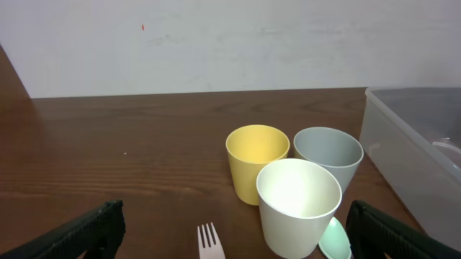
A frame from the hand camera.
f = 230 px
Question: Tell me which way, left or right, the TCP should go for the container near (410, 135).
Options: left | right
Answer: right

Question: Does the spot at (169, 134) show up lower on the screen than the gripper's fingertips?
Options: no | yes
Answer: no

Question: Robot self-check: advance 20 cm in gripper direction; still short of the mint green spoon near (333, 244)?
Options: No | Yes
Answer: No

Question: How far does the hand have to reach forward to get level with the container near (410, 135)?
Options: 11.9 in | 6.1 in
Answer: 6.1 in

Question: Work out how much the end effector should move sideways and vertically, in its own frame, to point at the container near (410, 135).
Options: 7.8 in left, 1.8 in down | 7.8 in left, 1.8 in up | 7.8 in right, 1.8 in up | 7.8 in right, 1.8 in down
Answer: 7.8 in right, 1.8 in down

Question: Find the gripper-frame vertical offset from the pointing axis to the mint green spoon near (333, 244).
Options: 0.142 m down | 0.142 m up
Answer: 0.142 m down

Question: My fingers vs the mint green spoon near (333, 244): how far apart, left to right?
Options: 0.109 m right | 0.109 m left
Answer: 0.109 m right

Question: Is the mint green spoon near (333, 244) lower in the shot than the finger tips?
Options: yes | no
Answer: yes

